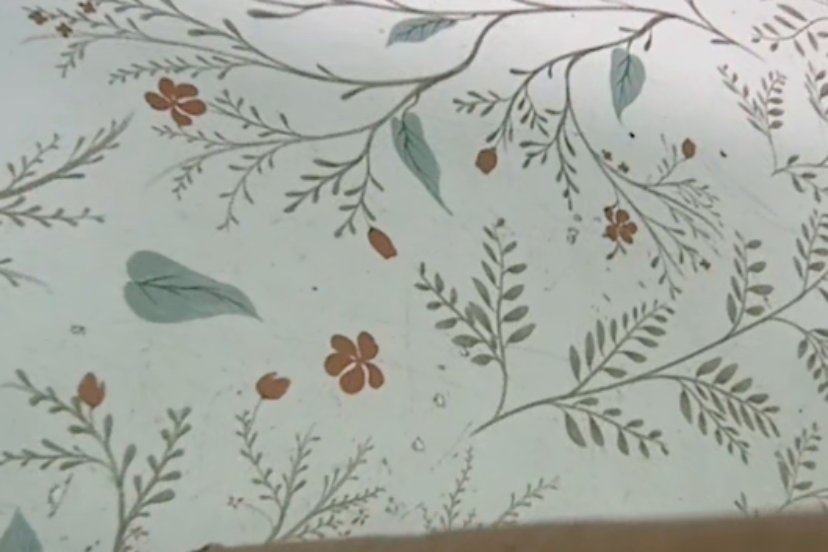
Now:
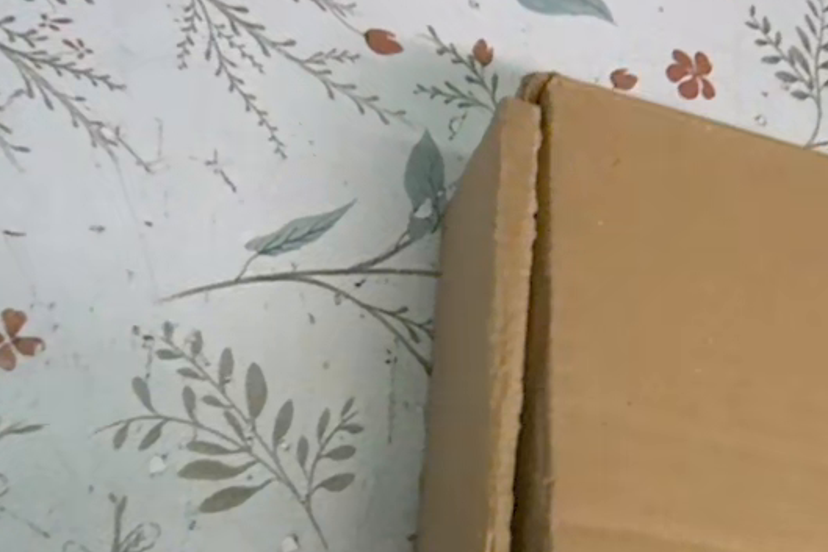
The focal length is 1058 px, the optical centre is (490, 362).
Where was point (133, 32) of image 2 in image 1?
out of view
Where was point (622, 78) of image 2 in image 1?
[271, 386]
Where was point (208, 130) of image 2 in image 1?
out of view
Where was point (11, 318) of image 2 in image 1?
out of view
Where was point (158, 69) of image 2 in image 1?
out of view
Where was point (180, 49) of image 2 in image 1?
out of view
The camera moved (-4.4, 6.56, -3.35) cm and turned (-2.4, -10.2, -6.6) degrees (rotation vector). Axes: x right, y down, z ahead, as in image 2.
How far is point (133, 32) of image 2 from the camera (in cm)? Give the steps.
In image 1: out of view, so can't triangulate
Depth ~ 25.0 cm
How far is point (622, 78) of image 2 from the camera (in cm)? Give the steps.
In image 1: (271, 386)
Lens distortion: small, but non-square pixels can throw off triangulation
Depth ~ 29.7 cm
